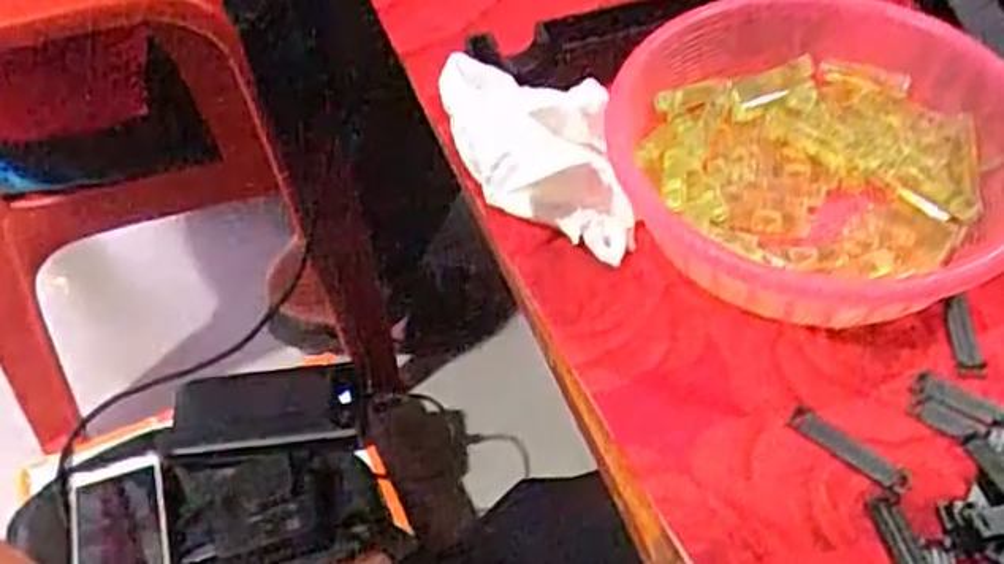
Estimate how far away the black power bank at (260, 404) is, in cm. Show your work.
Edges: (169, 428), (358, 408)
True span ≈ 15.4 cm
Apparent span = √((358 − 169)² + (428 − 408)²) = 190 px
Focal length ≈ 950 px
Depth = focal length × true span ÷ apparent span = 950 × 15.4 ÷ 190 = 77.0 cm
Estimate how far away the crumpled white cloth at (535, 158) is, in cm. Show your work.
Edges: (452, 53), (617, 265)
True span ≈ 11.3 cm
Apparent span = √((617 − 452)² + (265 − 53)²) = 269 px
Depth = focal length × true span ÷ apparent span = 950 × 11.3 ÷ 269 = 39.9 cm
